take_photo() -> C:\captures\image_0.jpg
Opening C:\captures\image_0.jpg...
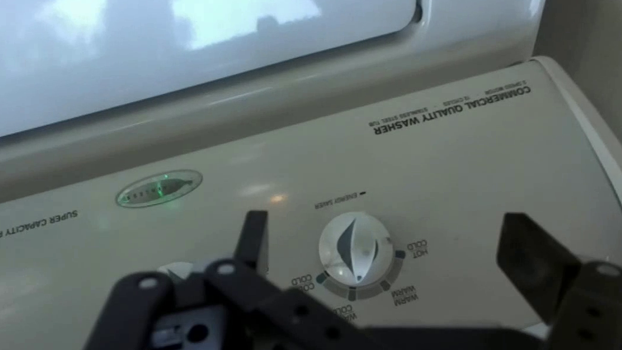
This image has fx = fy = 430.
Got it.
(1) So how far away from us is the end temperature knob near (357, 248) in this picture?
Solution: Estimated at 20.9cm.
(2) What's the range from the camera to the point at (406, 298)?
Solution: I'd say 23.1cm.
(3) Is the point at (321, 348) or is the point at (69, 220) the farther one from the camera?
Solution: The farther one is the point at (69, 220).
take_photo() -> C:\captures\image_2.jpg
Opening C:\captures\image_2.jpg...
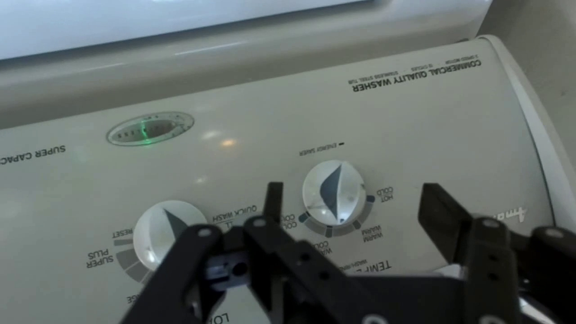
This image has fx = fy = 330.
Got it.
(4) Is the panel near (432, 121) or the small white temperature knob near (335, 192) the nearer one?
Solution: That's the small white temperature knob.
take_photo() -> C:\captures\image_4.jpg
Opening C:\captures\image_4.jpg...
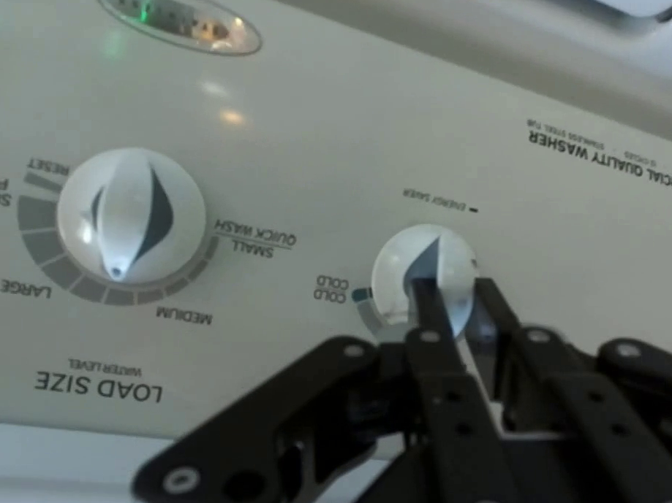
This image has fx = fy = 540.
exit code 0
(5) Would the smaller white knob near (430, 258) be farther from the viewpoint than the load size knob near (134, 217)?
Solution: yes
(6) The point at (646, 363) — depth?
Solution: That's 11.2cm.
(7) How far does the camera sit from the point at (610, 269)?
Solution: It's roughly 21.1cm from the lens.
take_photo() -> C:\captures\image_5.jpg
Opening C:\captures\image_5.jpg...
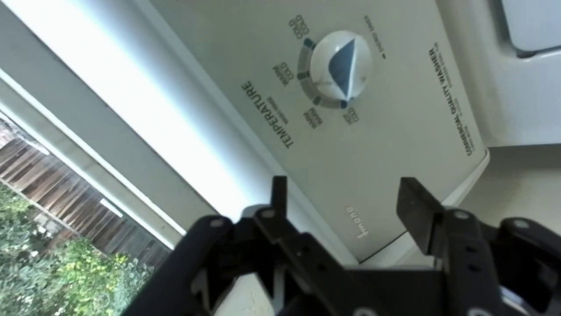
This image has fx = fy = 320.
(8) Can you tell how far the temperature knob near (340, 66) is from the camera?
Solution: Roughly 18.6cm.
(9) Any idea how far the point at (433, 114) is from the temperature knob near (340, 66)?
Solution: Around 9.3cm, point to point.
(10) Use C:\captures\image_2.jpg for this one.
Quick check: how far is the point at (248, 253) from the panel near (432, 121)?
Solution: Approximately 16.5cm.
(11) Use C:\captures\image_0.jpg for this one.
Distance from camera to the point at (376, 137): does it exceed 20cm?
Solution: yes
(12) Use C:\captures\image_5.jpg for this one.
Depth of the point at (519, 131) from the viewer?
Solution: The depth is 27.3cm.
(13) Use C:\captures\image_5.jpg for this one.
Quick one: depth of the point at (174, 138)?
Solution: Roughly 18.6cm.
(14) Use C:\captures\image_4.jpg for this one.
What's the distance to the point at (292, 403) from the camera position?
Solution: Maybe 10.1cm.
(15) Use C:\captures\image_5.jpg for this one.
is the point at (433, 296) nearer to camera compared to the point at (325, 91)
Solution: yes
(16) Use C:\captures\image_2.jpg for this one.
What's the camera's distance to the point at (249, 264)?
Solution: Close to 11.7cm.
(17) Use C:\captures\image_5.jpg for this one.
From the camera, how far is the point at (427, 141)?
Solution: About 24.0cm.
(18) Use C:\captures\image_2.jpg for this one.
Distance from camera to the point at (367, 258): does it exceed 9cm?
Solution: yes
